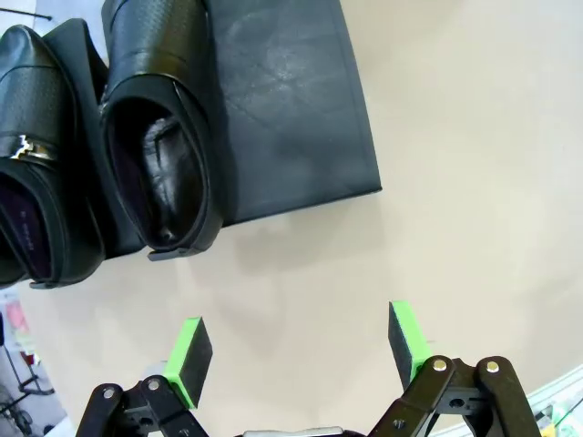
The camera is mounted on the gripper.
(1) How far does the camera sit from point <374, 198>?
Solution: The camera is 337 millimetres from point <374, 198>.
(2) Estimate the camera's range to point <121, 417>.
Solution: That's 90 millimetres.
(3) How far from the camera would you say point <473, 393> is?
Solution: It's about 83 millimetres away.
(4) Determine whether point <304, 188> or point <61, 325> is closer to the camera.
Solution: Looks like point <304, 188>.
